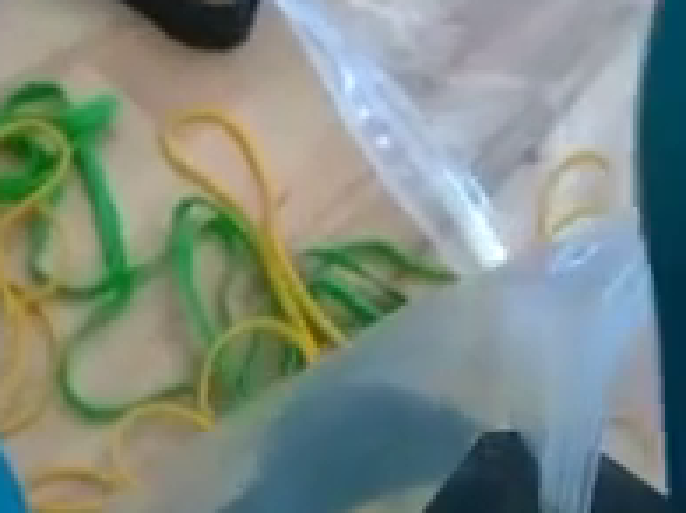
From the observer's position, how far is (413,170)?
39.6 cm

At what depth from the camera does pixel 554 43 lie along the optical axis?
456 mm

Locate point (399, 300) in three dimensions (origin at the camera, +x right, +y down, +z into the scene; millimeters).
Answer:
(18, 14, 363)

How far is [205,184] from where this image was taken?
364mm

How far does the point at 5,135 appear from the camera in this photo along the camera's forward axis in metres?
0.339

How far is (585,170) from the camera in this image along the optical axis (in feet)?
1.390

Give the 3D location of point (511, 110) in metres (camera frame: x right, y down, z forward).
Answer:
(0.064, -0.055, 0.428)

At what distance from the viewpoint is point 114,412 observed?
31.1 cm

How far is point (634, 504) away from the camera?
8.4cm

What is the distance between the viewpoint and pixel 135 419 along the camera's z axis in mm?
313

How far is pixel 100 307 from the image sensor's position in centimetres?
32.8

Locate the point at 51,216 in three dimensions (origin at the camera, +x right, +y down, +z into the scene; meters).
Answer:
(-0.085, -0.012, 0.338)
